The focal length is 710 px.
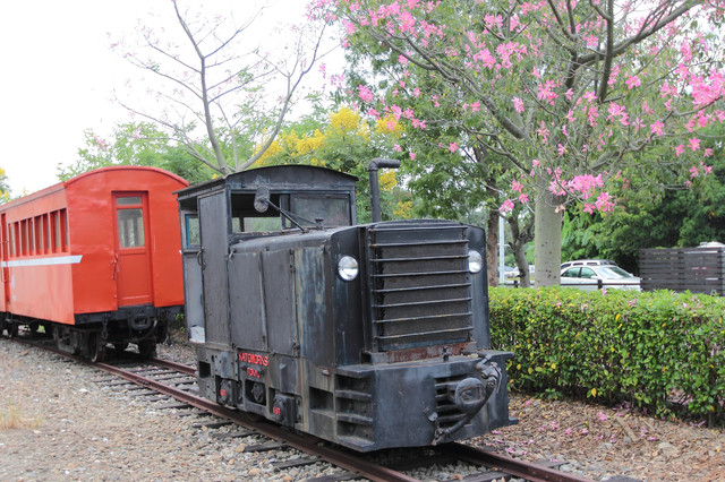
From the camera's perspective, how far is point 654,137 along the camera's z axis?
7832 mm

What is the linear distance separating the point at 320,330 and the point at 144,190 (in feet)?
24.5

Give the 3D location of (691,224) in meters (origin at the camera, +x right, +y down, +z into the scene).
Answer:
(12.19, -0.61, 26.39)

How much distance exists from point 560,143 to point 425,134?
3.01 meters

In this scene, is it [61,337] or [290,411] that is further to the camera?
[61,337]

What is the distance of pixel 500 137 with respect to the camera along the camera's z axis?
9.92 m

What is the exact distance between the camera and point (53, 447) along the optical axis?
277 inches

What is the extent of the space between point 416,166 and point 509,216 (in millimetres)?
3296

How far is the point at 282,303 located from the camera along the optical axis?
6527 millimetres

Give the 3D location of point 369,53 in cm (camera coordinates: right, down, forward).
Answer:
(14, -354, 1346)

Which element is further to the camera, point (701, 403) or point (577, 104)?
point (577, 104)

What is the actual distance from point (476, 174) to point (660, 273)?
6660 mm

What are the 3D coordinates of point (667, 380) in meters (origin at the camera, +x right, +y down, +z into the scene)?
(2.89, 1.32, 6.75)

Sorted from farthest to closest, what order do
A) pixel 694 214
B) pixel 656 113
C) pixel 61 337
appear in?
1. pixel 694 214
2. pixel 61 337
3. pixel 656 113

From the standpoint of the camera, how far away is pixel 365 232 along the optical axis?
5828mm

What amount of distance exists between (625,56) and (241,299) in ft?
18.3

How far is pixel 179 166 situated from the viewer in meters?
18.9

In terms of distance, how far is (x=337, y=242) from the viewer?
575 centimetres

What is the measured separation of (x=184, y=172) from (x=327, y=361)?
14210 millimetres

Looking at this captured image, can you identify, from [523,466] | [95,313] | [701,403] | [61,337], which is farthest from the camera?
[61,337]

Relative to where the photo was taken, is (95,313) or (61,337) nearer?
(95,313)

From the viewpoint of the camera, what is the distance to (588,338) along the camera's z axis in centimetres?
747

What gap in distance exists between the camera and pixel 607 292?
8.29m
